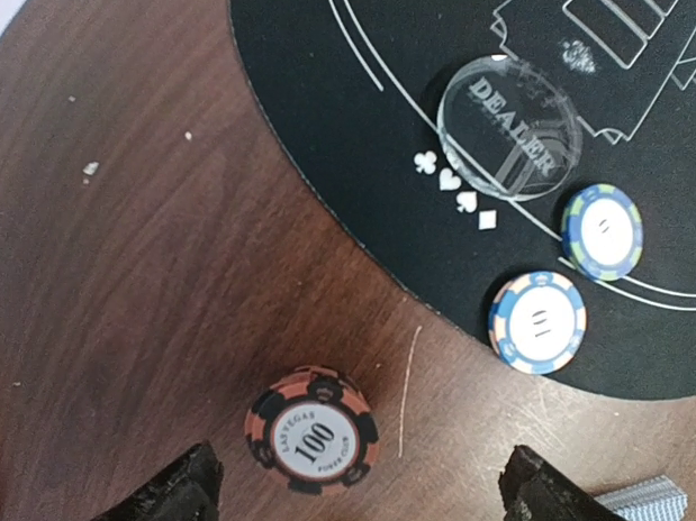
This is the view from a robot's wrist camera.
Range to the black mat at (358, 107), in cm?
14.3 centimetres
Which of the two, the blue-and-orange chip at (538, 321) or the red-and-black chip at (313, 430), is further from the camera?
the blue-and-orange chip
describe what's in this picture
A wrist-camera view of a wooden table with a black poker mat, a clear dealer button, a few poker chips, and dark gripper fingers at the bottom edge.
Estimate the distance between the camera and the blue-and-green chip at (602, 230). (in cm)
12.9 centimetres
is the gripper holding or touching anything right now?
No, the gripper isn't visibly holding or touching any object.
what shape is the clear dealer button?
It's a round disc.
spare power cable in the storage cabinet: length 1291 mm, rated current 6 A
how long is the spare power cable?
The spare power cable is 1291 mm long.
